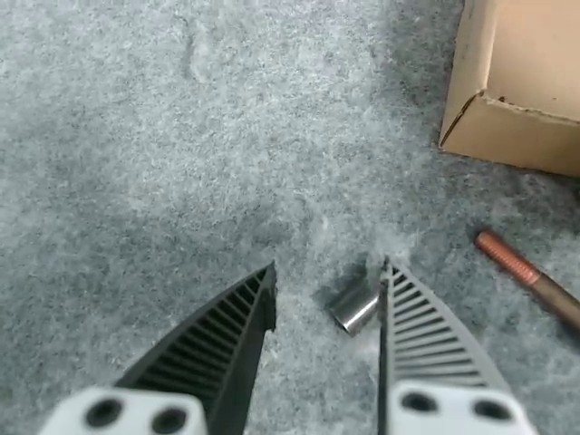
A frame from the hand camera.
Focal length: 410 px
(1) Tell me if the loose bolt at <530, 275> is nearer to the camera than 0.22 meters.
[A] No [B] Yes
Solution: [B]
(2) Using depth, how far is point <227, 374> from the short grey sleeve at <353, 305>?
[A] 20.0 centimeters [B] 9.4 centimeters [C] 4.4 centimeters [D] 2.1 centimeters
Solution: [B]
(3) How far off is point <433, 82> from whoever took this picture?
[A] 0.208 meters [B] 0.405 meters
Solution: [A]
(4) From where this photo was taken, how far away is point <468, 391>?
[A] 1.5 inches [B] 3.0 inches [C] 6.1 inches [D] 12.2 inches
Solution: [B]
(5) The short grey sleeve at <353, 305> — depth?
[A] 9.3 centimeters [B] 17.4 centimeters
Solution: [B]
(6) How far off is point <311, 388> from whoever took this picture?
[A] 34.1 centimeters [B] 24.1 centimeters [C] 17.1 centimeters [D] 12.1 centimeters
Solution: [C]
